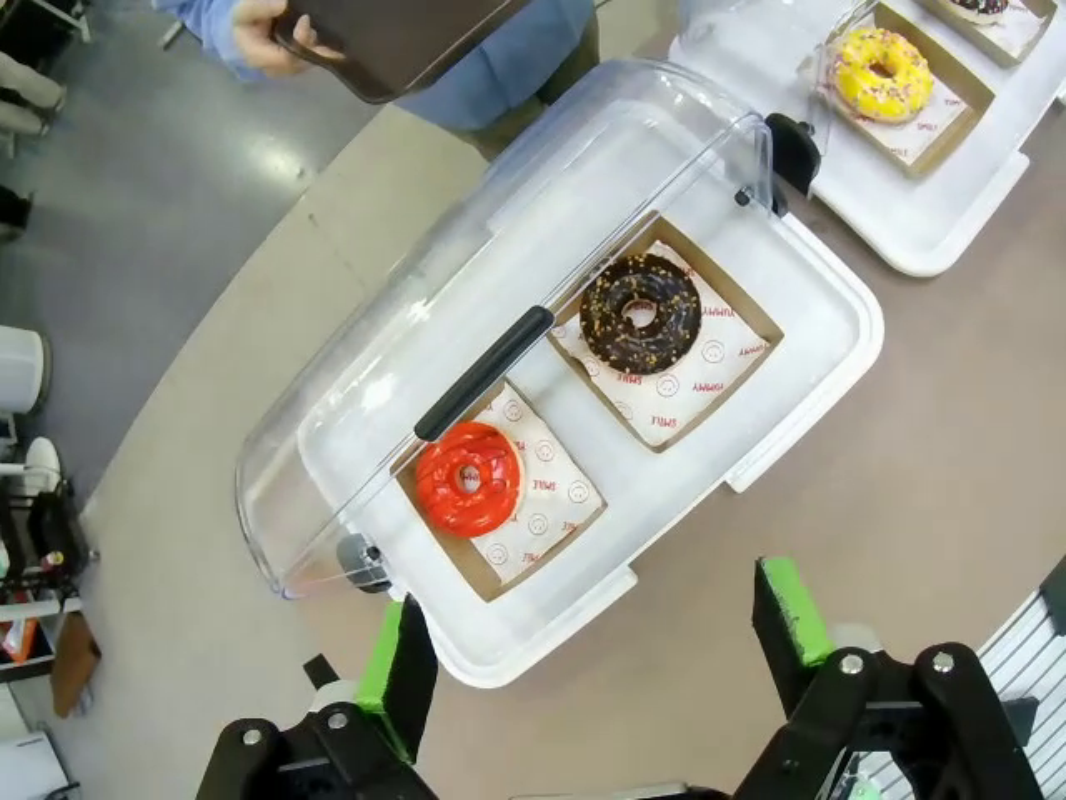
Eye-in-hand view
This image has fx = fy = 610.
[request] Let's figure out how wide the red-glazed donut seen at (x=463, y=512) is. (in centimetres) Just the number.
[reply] 8.6
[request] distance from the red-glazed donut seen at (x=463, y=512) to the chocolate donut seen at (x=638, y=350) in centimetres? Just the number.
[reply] 18.6
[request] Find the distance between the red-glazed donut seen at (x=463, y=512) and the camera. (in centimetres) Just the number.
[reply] 47.6
